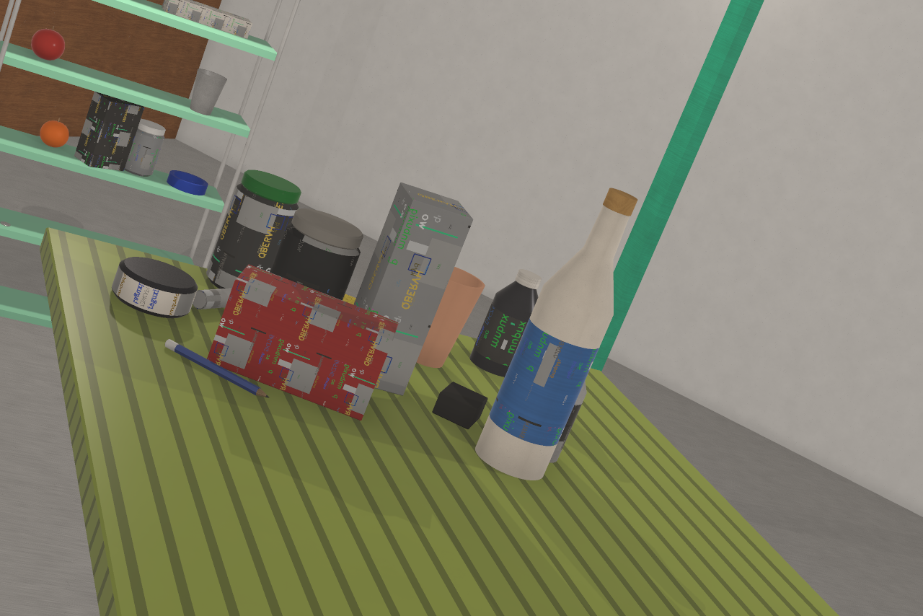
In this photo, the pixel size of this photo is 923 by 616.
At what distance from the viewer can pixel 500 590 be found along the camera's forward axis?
1.162 metres

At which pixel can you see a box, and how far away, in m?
(302, 341), 1.380 m

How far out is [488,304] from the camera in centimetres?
501.2

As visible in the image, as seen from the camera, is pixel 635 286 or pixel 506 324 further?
pixel 635 286

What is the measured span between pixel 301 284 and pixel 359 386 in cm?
14.5

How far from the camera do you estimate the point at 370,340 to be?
1377 millimetres

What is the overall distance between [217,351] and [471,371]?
39.5 cm

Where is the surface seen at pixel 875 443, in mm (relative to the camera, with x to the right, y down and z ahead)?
(1356, 443, 4605)

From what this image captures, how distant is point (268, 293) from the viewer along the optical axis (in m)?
1.369

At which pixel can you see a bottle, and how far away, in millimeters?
(505, 324), 1694 millimeters

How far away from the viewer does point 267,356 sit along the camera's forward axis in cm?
138.5

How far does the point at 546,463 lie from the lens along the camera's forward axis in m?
1.432

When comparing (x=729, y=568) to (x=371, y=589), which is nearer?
(x=371, y=589)

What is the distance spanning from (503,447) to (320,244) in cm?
28.4

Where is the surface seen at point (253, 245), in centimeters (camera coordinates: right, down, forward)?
(-23.6, -7.1, 159.5)

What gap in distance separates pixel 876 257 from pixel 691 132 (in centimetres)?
144.7

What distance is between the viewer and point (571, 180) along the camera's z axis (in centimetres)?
493.3

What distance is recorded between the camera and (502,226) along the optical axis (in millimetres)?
5053

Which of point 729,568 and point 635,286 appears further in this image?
point 635,286
